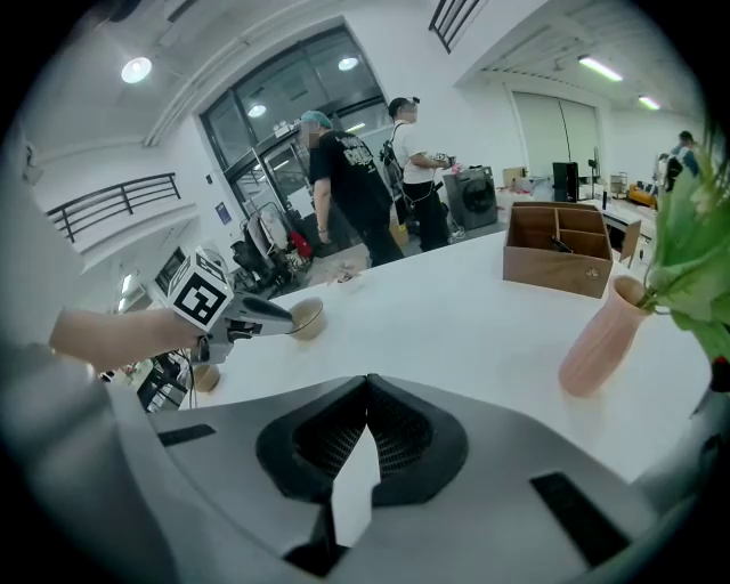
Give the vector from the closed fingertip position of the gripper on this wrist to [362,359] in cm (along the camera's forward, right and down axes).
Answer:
(17.3, 0.1, 6.3)

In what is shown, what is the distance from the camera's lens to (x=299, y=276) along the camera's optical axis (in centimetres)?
320.1

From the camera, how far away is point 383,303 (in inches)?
15.03

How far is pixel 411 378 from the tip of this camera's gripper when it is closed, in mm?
150

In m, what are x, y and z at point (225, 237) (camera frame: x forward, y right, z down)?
(3.106, -3.102, -1.182)

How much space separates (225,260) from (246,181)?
184.8cm

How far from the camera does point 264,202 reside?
306.6 cm

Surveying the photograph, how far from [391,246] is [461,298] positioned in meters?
0.91

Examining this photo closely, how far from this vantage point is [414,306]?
0.34 meters

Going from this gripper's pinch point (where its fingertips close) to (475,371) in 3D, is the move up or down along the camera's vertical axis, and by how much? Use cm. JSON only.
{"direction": "down", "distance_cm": 5.1}

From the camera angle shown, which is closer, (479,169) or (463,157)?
(479,169)

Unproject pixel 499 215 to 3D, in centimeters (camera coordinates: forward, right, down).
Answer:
(216.9, 207.6, -119.0)

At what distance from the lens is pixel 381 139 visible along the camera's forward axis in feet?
8.19

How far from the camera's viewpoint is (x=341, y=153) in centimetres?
82.7

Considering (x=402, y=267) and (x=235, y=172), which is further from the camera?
(x=235, y=172)

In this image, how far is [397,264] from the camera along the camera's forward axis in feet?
1.69

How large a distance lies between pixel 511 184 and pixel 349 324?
158.78 inches

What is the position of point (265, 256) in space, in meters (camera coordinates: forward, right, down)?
(2.939, -1.885, -0.661)

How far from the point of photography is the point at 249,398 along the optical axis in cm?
28.4

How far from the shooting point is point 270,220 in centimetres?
286.2

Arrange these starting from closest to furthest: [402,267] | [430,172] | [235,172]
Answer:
[402,267], [430,172], [235,172]

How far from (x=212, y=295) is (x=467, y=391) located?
0.34 meters

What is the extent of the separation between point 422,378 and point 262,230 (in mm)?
3558

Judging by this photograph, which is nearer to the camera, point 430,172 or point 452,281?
point 452,281

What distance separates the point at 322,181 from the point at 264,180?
3.15 metres

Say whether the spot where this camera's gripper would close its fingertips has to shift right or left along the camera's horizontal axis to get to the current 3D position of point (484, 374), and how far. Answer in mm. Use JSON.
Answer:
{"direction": "right", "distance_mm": 157}

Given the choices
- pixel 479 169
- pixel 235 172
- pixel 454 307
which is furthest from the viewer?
pixel 235 172
